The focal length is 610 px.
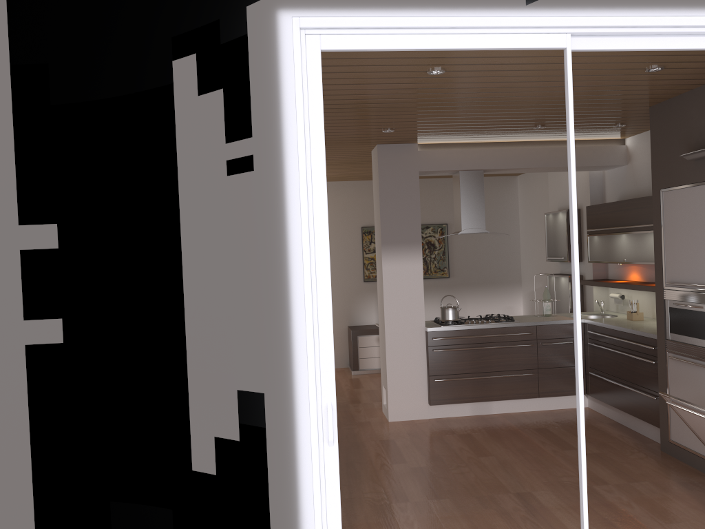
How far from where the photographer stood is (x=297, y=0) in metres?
2.39

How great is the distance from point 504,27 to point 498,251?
6.81m

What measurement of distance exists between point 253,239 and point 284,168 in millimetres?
305

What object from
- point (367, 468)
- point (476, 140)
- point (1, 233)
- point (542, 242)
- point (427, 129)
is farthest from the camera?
point (542, 242)

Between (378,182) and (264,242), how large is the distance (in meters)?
3.67

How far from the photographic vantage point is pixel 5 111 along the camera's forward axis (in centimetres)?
228

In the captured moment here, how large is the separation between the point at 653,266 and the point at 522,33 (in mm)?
4062

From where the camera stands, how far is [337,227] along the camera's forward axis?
8.83 m

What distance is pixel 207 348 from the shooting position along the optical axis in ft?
7.79

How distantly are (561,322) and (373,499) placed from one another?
2910mm

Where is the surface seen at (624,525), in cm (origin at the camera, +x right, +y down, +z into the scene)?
(159, 153, 358)

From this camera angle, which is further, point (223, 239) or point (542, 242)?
point (542, 242)

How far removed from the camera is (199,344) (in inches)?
93.4

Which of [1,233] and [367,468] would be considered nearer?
[1,233]

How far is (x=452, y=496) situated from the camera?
13.4 ft

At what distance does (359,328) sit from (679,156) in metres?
4.92

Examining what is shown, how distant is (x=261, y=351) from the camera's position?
7.86ft

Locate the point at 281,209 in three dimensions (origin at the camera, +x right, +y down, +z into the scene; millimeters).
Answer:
(-277, -215, 2396)

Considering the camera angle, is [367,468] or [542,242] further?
[542,242]

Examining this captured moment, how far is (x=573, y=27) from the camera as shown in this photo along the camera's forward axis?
253 centimetres

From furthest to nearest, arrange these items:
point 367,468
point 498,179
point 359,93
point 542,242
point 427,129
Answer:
point 498,179 → point 542,242 → point 427,129 → point 367,468 → point 359,93

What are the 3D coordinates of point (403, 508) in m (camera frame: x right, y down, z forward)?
(0.33, 1.58, 3.95)

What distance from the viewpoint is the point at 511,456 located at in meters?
4.84
